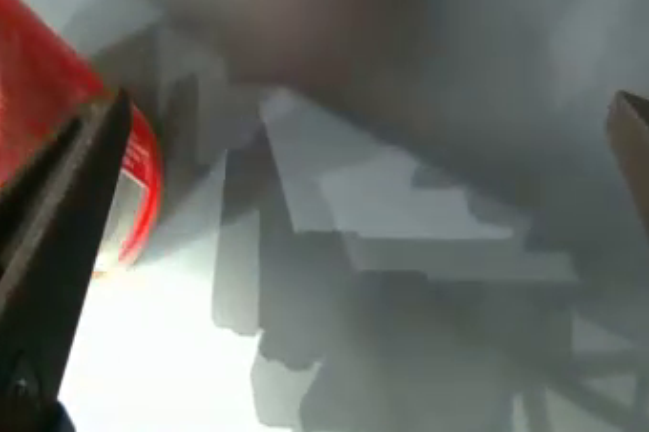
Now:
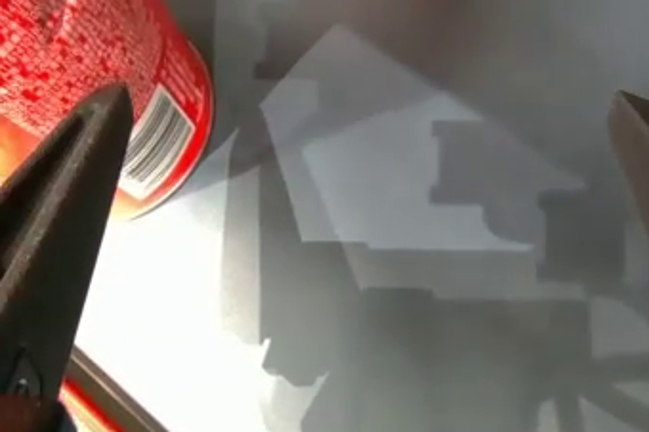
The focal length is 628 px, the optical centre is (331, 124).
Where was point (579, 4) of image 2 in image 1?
[443, 1]
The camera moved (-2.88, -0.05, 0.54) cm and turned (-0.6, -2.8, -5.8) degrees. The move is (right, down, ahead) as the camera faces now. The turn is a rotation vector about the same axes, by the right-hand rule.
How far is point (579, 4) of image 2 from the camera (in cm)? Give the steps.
Match in image 1: (443, 1)
Lens distortion: small
Corrected for the turn = (443, 1) rotated by (0.6, 2.8, 5.8) degrees = (488, 7)
Disparity in x = 488 - 579 = -91 px
Pixels from centre = 488 - 331 = 157 px
Depth = (focal length * move right - pixels from centre * move ahead) / disparity = (628 * (-2.88) - 157 * 0.54) / (-91) = (-1808.64 - 84.78) / (-91) = -1893.42 / (-91) = 20.8 cm
